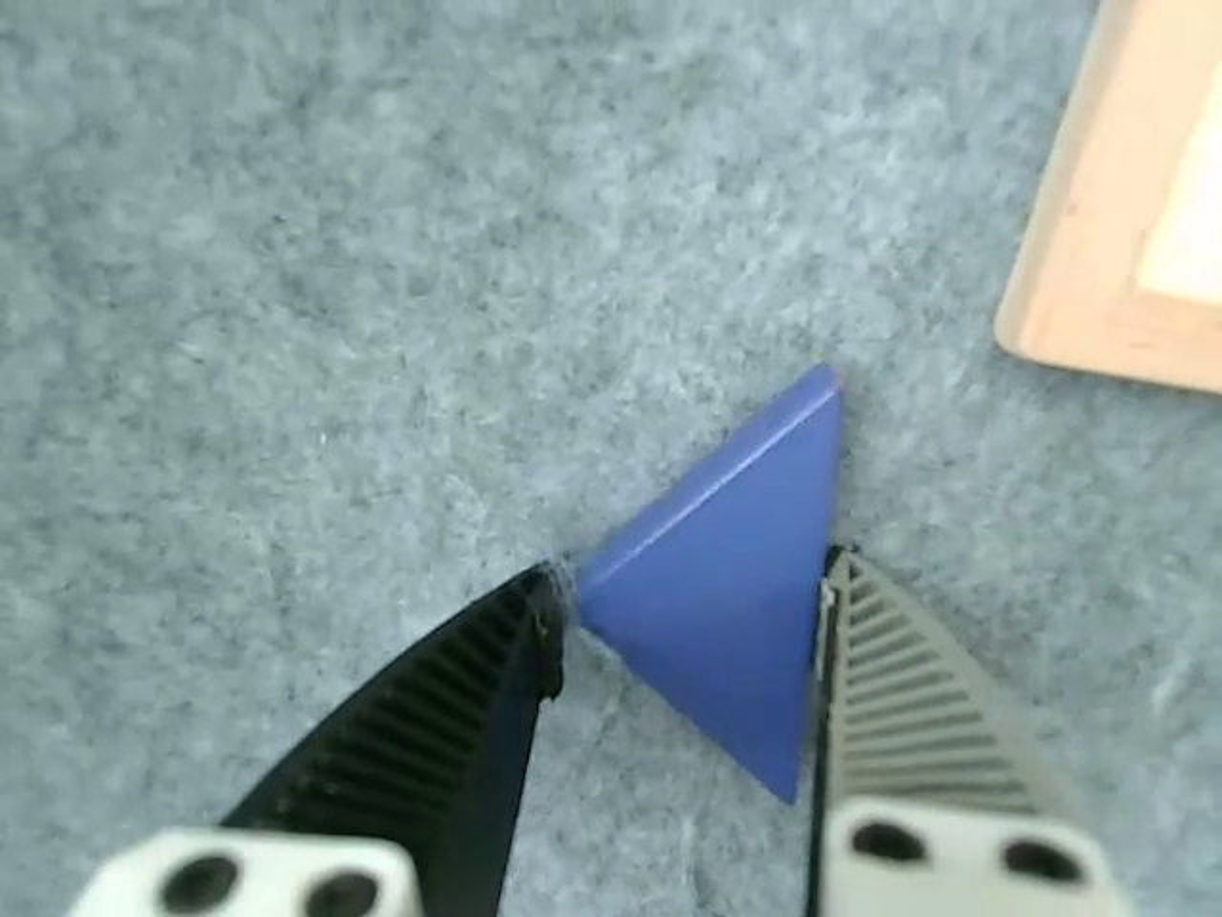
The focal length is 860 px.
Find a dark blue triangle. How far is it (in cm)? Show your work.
Pixel: (701, 591)
Endpoints: (590, 558), (818, 584)
Span in pixels = √((818 − 590)² + (584 − 558)²) = 229 px
Physical span ≈ 3.0 cm
Distance = focal length × physical span / span in pixels = 860 × 3.0 / 229 = 11.3 cm
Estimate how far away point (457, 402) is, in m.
0.113
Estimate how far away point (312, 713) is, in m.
0.135
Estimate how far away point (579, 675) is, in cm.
12.9
